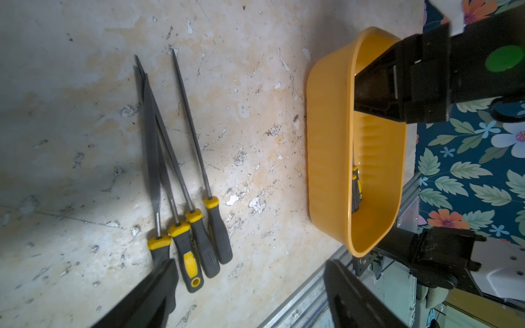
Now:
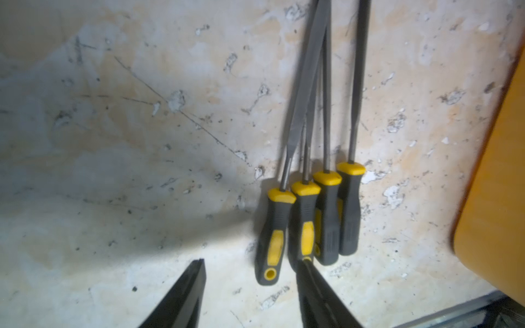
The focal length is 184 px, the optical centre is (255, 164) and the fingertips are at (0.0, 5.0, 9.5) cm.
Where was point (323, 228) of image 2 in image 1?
[200, 252]
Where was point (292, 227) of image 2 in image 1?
[179, 259]
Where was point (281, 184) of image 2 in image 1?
[157, 233]
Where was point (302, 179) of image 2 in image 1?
[175, 222]
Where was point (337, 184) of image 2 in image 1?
[199, 219]
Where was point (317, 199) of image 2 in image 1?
[191, 232]
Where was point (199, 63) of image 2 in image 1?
[45, 169]
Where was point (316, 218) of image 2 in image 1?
[194, 247]
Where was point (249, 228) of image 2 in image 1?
[142, 275]
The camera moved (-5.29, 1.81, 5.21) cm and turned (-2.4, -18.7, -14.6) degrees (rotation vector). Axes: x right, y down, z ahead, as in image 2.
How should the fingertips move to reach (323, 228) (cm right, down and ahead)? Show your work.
Same point in image 1: (200, 252)
Lens distortion: small
With the camera's turn undone = (200, 252) rotated by (2.4, 18.7, 14.6) degrees = (244, 230)
Parallax in x = 244 − 323 = -79 px
Pixels from centre = 244 − 255 = -11 px
Depth = (focal length × move right − pixels from centre × move ahead) ÷ parallax = (184 × (-5.29) − (-11) × 5.21) ÷ (-79) = (-973.36 − (-57.31)) ÷ (-79) = -916.05 ÷ (-79) = 11.6 cm
Right of the camera ≈ 4.4 cm
Down from the camera ≈ 3.8 cm
From the fingertips = (right, down, depth) − fingertips = (4.4, 3.8, 11.6) − (0.0, 5.0, 9.5) = (4.4, -1.2, 2.1) cm
If I closed now, would that point be between the fingertips? no
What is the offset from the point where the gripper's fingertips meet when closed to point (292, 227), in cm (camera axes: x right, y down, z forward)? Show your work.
Same point in image 1: (179, 259)
Lens distortion: small
With the camera's turn undone = (179, 259) rotated by (2.4, 18.7, 14.6) degrees = (225, 229)
Parallax in x = 225 − 292 = -67 px
Pixels from centre = 225 − 255 = -30 px
Depth = (focal length × move right − pixels from centre × move ahead) ÷ parallax = (184 × (-5.29) − (-30) × 5.21) ÷ (-67) = (-973.36 − (-156.3)) ÷ (-67) = -817.06 ÷ (-67) = 12.2 cm
Right of the camera ≈ 2.5 cm
Down from the camera ≈ 3.9 cm
From the fingertips = (right, down, depth) − fingertips = (2.5, 3.9, 12.2) − (0.0, 5.0, 9.5) = (2.5, -1.1, 2.7) cm
If I closed now, would that point be between the fingertips? no
